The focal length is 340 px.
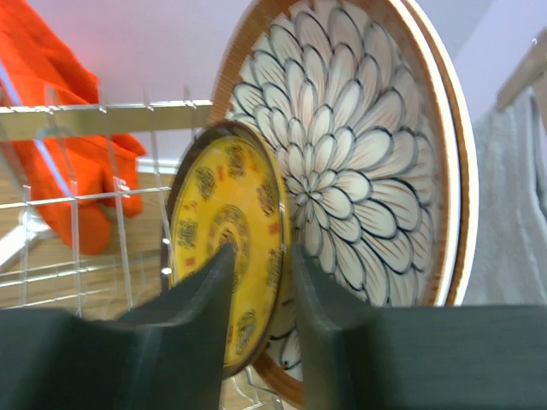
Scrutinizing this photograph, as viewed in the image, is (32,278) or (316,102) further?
(32,278)

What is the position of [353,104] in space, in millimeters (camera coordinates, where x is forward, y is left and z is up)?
(150, -35, 46)

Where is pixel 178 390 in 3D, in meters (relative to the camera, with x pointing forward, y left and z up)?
(0.072, 0.021, -0.040)

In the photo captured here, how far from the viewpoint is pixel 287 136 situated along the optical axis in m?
0.20

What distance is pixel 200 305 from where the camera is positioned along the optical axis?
0.09 meters

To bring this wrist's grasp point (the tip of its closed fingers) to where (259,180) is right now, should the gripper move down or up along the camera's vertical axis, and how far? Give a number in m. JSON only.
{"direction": "up", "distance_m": 0.035}

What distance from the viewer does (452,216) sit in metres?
0.09

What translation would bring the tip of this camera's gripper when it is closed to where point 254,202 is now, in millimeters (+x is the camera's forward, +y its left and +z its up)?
(47, 6, 22)

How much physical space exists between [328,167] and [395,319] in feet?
0.46

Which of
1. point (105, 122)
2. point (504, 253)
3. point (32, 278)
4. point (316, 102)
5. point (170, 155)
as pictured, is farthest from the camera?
point (170, 155)

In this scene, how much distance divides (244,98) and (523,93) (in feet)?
0.61

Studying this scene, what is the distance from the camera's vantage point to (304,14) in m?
0.15

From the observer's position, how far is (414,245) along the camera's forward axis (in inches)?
4.67

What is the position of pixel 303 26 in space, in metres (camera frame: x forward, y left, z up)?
(0.161, -0.014, 0.088)

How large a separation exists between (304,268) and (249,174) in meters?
0.10

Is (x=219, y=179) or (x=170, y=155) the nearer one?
(x=219, y=179)

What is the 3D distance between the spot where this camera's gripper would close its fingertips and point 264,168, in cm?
5.5

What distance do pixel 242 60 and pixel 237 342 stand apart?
167 mm

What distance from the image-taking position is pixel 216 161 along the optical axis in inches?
8.88

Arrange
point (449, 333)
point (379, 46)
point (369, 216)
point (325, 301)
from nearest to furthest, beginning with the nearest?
point (449, 333) → point (325, 301) → point (379, 46) → point (369, 216)

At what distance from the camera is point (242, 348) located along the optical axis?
183 millimetres

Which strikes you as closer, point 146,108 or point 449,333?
point 449,333

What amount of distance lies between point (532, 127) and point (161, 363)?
24.2 centimetres

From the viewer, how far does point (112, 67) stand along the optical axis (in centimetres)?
50.4

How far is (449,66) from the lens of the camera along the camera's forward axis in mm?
89

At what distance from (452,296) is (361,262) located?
0.185 feet

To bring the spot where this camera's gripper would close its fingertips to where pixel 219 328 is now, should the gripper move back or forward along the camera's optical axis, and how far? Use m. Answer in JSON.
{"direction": "back", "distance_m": 0.031}
